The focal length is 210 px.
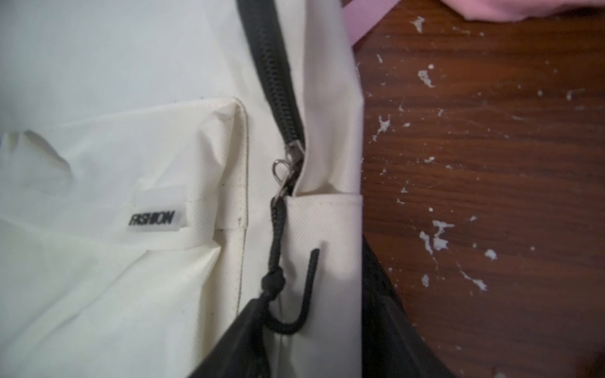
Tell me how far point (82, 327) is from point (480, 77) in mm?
290

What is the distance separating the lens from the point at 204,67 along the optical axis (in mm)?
117

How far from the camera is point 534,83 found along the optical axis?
5.57 inches

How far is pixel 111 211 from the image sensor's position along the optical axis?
12.4 cm

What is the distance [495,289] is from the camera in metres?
0.124

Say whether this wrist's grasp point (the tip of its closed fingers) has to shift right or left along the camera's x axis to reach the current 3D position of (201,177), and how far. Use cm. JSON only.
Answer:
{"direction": "left", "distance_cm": 5.0}

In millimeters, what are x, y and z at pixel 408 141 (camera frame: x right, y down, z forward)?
(75, -31, 153)

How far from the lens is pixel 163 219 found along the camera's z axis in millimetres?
105

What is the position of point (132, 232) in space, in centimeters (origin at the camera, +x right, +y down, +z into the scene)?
(-9.0, 2.2, 11.1)

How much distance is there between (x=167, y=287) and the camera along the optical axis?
109 mm

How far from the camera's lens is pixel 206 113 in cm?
11.2

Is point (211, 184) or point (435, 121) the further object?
point (435, 121)

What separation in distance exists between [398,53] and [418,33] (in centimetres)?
2.1

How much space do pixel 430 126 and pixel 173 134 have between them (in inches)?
6.57

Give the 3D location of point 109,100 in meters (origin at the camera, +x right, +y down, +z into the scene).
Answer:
(-0.123, -0.051, 0.133)

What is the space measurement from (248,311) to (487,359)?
137mm

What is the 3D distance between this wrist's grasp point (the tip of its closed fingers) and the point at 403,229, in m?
0.086

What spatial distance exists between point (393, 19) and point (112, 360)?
28.0 centimetres

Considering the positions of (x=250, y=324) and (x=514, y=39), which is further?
(x=514, y=39)

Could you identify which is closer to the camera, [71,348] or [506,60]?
[71,348]

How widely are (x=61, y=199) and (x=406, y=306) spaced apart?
8.99 inches

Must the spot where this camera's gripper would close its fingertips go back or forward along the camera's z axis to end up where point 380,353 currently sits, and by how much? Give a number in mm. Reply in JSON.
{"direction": "back", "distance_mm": 33}

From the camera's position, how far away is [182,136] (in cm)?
11.5

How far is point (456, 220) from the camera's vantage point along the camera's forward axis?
13.8 centimetres

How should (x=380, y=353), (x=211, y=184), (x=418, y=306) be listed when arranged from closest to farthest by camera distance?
1. (x=380, y=353)
2. (x=211, y=184)
3. (x=418, y=306)

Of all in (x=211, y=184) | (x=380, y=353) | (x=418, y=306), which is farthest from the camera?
(x=418, y=306)

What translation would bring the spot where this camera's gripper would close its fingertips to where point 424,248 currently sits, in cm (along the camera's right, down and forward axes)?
(7.8, -1.4, 4.3)
